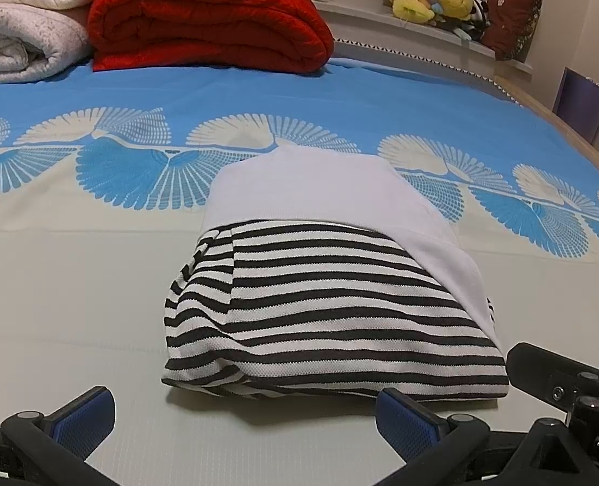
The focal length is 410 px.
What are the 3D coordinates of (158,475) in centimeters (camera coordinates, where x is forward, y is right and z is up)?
(22.6, -9.2, -15.4)

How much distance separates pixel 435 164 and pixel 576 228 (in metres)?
0.307

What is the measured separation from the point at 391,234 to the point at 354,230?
0.035m

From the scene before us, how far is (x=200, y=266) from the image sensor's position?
30.6 centimetres

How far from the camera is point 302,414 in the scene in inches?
11.25

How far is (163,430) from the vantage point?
254 mm

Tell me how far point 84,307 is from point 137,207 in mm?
159

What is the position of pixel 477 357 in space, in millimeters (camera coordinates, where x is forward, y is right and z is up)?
(300, 148, -88)

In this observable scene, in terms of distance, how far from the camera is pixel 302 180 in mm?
388

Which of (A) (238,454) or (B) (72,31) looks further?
(B) (72,31)

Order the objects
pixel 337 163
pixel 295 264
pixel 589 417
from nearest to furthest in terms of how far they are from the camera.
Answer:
pixel 589 417 < pixel 295 264 < pixel 337 163

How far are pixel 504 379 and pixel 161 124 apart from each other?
60.5 cm

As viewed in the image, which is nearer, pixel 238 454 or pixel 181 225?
pixel 238 454

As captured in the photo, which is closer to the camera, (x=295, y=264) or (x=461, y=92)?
(x=295, y=264)

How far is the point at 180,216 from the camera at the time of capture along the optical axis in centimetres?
44.5

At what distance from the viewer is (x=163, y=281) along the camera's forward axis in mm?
366

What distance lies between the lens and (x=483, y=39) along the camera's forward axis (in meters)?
1.478

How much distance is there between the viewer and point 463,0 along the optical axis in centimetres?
138.2

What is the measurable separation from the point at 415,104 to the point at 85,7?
86.3 cm

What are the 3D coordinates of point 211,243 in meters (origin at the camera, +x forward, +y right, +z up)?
(0.323, -0.071, 0.001)

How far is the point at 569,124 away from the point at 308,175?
146.0 centimetres

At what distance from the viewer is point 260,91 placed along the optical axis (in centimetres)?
81.1

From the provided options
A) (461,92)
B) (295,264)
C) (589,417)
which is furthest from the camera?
(461,92)
